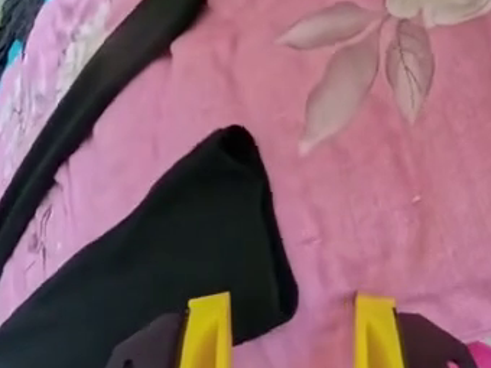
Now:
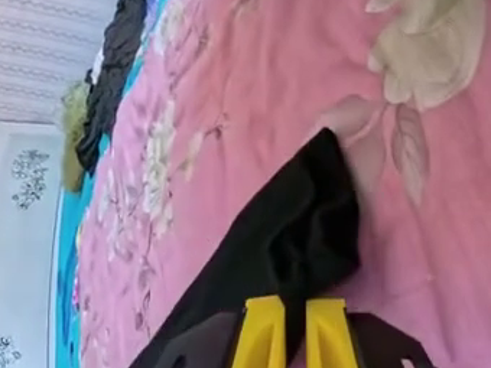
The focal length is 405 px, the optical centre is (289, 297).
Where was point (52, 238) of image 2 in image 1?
out of view
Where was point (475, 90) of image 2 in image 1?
out of view
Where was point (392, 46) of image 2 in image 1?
out of view
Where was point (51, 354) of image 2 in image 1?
out of view
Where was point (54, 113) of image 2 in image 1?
out of view
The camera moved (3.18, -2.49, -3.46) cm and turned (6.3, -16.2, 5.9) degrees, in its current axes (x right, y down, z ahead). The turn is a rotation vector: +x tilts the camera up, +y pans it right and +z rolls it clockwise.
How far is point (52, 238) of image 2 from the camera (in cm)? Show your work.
Same point in image 1: out of view, so can't triangulate
Depth ~ 180.5 cm
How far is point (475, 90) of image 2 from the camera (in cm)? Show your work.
Same point in image 1: out of view, so can't triangulate
Depth ~ 15.9 cm
